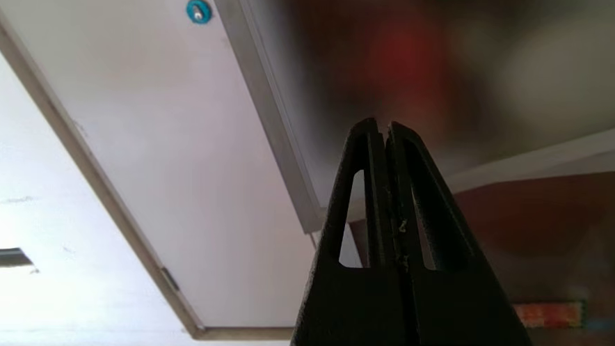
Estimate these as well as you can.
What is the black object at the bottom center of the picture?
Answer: It is the robot's or hand-held tool's gripper.
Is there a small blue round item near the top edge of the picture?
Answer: Yes, a small blue round item is near the top edge.
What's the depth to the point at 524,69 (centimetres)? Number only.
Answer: 55.4
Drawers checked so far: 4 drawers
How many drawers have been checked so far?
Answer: 4 drawers
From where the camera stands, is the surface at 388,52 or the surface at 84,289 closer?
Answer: surface at 388,52
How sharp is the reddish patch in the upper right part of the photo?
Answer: Very blurry
